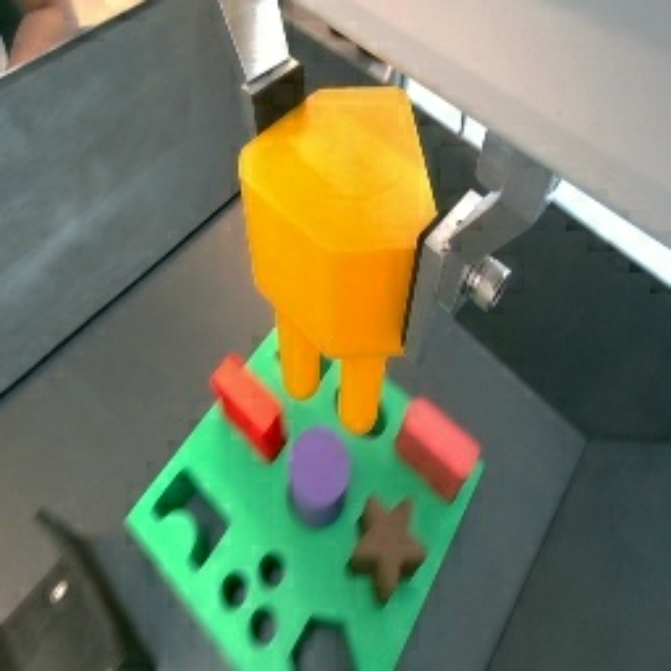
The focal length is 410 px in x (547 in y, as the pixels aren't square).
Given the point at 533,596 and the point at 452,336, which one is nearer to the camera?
the point at 533,596

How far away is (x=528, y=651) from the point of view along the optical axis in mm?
338

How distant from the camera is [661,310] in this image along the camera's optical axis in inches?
13.20

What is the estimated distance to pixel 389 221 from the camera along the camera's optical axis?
116mm

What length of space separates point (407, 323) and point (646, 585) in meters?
0.32

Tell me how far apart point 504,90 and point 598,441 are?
18.17 inches

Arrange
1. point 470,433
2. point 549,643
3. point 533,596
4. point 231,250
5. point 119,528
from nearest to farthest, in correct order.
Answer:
point 549,643, point 533,596, point 119,528, point 470,433, point 231,250

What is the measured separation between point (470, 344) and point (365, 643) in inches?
11.21

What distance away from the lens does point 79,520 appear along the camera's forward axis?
15.63 inches

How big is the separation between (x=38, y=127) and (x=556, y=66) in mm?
557

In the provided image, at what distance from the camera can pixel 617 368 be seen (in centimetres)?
38.4

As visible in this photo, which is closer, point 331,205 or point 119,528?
point 331,205

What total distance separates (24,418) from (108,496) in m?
0.13

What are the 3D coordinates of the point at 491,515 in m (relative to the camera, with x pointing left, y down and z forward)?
(-0.164, 0.135, 0.408)

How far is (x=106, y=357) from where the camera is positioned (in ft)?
1.55

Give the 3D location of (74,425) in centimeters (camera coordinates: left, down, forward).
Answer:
(27.3, 7.3, 43.7)

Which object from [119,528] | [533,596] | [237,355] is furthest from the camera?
[237,355]

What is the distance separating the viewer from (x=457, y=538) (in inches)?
15.68

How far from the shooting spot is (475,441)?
44.1cm

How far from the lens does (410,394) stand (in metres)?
0.46

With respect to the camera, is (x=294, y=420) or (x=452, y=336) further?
(x=452, y=336)

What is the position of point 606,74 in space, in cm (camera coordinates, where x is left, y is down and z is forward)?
(-4.0, -2.8, 5.8)

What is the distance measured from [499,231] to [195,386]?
414 mm
